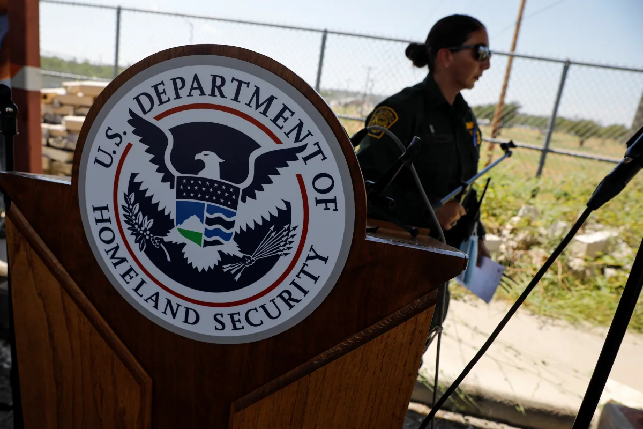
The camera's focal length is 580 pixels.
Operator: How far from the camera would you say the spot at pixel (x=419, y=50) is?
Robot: 6.2 feet
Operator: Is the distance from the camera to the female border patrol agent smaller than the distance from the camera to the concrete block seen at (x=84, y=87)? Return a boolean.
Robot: true
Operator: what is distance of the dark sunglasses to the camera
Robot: 5.6 feet
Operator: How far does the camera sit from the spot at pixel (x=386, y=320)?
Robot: 3.3 feet
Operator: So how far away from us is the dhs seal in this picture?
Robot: 3.3 feet
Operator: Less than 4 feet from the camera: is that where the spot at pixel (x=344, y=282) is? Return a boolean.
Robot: true
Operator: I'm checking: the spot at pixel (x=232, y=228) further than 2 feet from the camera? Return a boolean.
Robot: true
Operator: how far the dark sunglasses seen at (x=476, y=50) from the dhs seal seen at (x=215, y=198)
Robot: 3.5 feet
